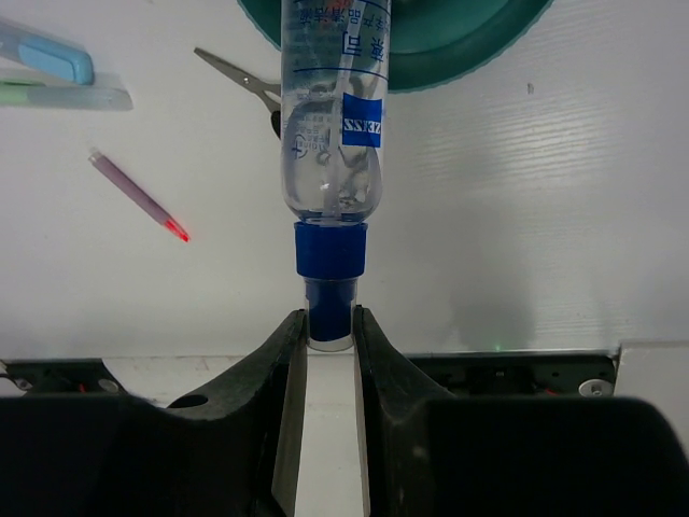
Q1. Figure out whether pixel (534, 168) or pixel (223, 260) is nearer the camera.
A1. pixel (534, 168)

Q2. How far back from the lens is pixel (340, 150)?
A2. 11.8 cm

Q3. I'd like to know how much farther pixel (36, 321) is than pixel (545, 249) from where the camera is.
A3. 21.9 cm

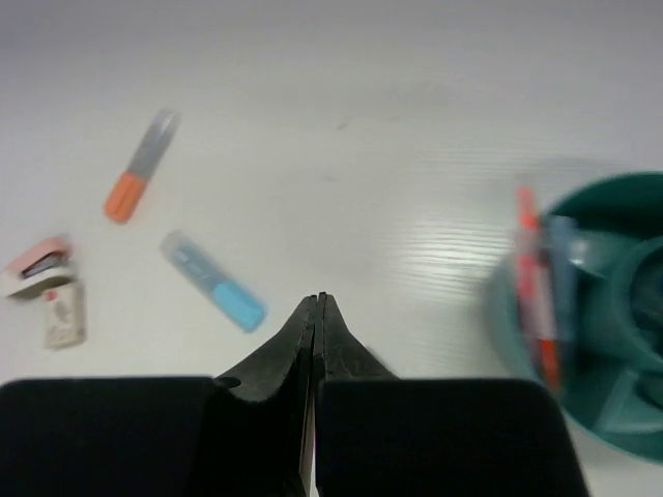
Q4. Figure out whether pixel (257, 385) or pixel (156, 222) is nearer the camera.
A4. pixel (257, 385)

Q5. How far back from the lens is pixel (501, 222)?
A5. 31.7 cm

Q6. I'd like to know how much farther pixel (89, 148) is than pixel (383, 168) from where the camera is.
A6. 7.2 cm

